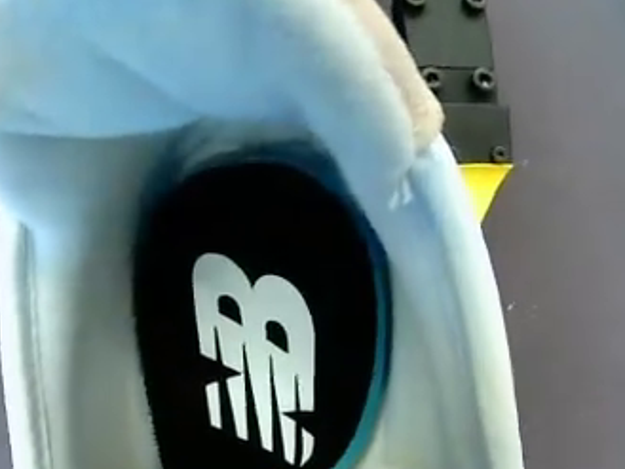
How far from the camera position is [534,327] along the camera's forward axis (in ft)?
0.410

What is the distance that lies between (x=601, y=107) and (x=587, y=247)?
7.0 cm

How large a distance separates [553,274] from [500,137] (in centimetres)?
7.9

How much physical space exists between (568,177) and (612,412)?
95 millimetres

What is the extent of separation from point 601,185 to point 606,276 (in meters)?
0.038

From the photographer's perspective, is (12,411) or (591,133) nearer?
(12,411)

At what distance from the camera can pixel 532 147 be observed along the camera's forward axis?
0.138 metres

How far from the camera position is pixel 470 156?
78 millimetres

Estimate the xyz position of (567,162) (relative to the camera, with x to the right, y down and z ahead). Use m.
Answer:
(0.101, -0.035, 0.137)

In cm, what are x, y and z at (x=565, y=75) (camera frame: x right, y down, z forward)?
(11.1, -7.9, 14.5)

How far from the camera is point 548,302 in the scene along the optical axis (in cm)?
12.6

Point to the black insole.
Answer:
(261, 335)

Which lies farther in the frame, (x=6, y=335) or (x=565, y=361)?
(x=565, y=361)

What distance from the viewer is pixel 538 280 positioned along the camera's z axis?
5.05 inches

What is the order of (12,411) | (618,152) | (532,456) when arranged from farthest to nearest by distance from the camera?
(618,152) → (532,456) → (12,411)

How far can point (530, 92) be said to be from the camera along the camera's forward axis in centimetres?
14.3

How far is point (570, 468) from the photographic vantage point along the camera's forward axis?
0.369ft

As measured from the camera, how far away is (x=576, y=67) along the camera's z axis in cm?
14.5
